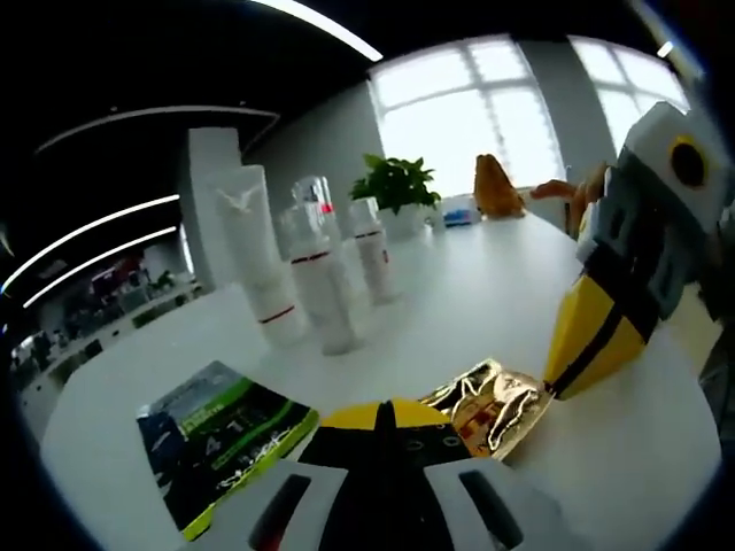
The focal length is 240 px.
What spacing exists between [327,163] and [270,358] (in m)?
2.892

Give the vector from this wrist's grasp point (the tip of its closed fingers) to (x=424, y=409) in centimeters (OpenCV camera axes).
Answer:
(2.1, 0.0, -3.1)

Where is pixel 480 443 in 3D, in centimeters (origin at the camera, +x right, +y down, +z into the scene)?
(4.1, 6.3, 8.0)

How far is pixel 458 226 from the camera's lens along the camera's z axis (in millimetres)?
941

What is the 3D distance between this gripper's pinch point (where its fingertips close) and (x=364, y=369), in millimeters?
46

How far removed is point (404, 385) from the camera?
142 millimetres

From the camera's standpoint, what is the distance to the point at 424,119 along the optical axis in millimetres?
2010

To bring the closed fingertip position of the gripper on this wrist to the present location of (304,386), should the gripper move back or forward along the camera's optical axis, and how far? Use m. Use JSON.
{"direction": "forward", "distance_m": 0.035}

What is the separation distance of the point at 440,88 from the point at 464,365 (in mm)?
2712

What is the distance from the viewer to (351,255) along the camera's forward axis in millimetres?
737

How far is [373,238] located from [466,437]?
0.223 metres

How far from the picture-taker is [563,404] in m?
0.087

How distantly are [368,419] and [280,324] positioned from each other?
170 millimetres

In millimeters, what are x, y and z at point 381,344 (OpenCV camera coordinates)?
(2, 45, 197)

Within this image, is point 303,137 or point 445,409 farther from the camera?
point 303,137

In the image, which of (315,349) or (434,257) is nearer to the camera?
(315,349)

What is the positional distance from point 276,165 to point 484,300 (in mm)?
3571

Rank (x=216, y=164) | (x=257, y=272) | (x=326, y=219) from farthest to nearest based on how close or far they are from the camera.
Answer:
(x=216, y=164) > (x=326, y=219) > (x=257, y=272)

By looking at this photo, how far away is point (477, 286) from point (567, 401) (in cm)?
19.6

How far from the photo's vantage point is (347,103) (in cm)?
220.6

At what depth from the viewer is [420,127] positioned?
206.1 centimetres

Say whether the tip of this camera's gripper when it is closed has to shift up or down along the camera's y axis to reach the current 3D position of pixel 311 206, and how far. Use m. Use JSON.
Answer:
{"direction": "up", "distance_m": 0.115}

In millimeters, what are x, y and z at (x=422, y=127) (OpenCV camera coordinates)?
(427, -1645, 2055)

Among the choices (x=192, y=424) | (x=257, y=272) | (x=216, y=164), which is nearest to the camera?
(x=192, y=424)

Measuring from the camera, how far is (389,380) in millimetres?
150

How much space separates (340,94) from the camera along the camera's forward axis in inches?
86.13

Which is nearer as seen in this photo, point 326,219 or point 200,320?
point 326,219
